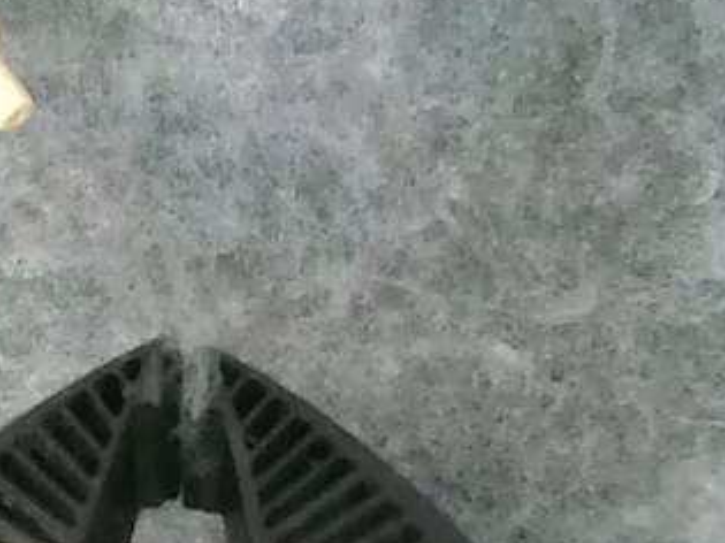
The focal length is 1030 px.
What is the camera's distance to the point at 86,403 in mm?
121

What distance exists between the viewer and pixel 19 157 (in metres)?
0.14

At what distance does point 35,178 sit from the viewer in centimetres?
14.1

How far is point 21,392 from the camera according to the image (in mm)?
140

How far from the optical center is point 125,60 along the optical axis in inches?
5.65

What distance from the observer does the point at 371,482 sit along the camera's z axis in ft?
0.35

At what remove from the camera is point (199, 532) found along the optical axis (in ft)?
0.46

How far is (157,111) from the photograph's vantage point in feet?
0.47
